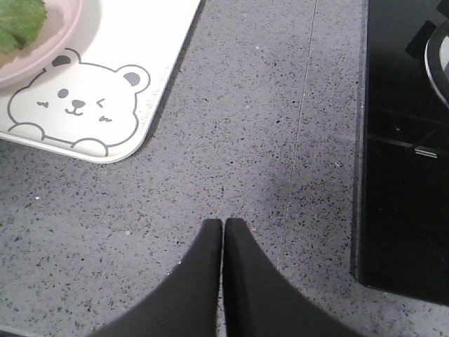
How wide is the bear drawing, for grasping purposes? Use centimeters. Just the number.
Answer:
10.5
